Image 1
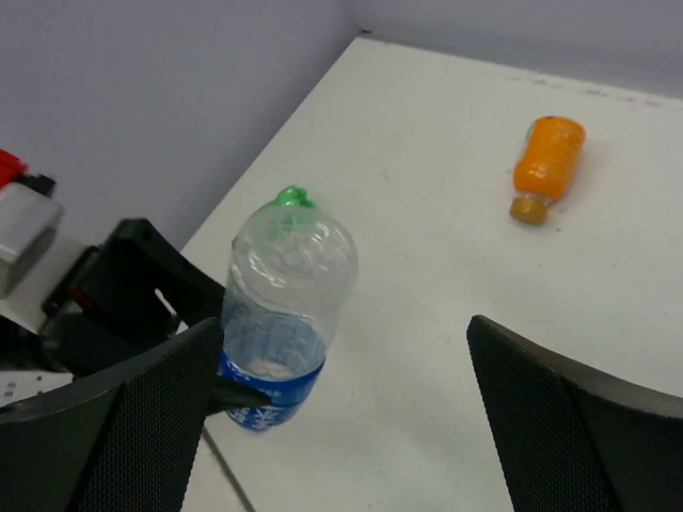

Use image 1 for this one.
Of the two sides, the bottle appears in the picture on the right.
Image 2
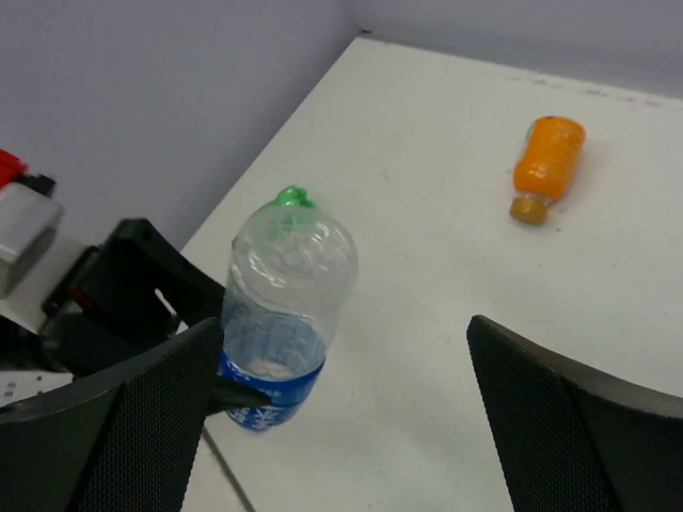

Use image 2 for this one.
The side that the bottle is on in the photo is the right.
